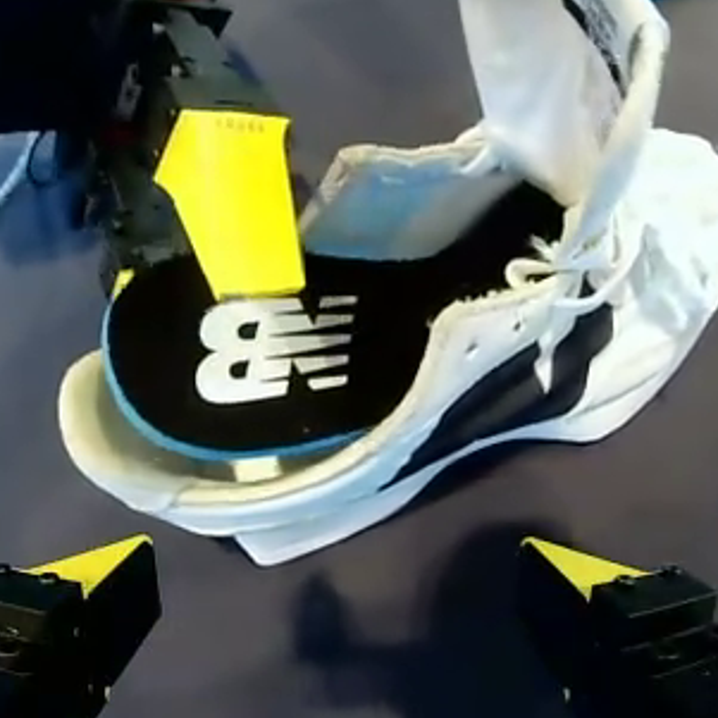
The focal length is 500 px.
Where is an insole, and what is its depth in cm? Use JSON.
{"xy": [361, 313], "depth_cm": 13.3}
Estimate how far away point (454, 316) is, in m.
0.110
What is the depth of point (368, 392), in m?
0.128
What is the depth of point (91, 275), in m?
0.311
